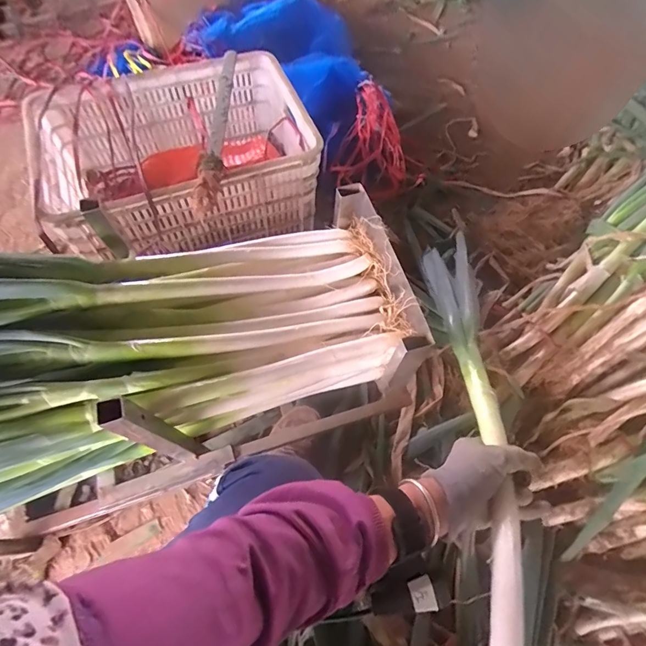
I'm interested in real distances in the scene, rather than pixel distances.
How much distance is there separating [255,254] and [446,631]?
0.604 meters

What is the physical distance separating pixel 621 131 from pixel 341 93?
2.513 ft

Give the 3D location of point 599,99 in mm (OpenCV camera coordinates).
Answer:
(983, -794, 1424)

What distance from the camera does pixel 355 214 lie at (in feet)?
2.122

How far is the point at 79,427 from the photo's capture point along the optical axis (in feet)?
1.386

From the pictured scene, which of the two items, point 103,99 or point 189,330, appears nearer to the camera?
point 189,330

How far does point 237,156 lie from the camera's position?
3.123ft

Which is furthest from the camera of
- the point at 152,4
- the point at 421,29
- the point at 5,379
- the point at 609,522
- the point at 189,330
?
the point at 421,29

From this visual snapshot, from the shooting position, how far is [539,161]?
1131mm

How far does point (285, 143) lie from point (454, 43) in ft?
3.062

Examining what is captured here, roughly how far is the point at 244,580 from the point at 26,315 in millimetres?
370

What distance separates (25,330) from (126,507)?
283 millimetres

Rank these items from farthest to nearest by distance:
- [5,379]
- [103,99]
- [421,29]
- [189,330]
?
[421,29], [103,99], [189,330], [5,379]

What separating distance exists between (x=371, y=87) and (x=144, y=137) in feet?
2.056

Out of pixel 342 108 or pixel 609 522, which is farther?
pixel 342 108

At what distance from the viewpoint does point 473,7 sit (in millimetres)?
1533

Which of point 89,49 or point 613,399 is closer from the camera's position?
point 613,399

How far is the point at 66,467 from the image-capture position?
0.483 metres

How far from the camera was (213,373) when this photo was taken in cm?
50.0

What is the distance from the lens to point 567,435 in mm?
693

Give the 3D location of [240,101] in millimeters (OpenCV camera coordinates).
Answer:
(-195, -523, 948)

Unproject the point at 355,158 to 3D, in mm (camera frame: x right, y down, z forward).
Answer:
(87, -445, 1083)

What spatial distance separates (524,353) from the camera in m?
0.785
